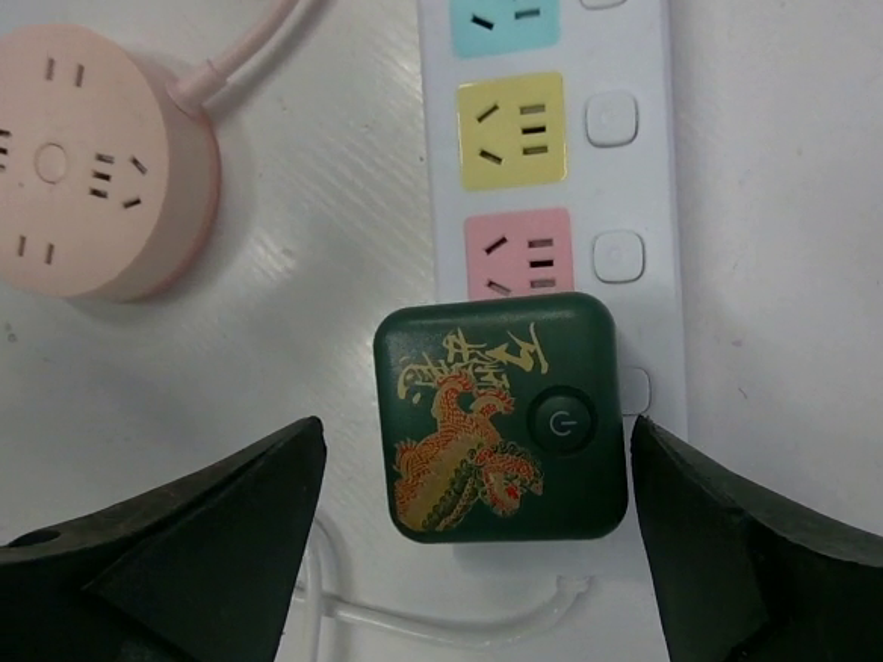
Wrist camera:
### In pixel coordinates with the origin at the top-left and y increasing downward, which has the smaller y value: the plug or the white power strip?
the white power strip

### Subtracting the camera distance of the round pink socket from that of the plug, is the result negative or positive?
negative

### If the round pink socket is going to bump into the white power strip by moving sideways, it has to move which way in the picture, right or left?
right

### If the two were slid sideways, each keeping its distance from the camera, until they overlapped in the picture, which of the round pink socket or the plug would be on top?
the plug

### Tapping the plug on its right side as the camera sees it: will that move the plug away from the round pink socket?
no

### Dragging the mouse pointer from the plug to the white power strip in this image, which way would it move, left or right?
right

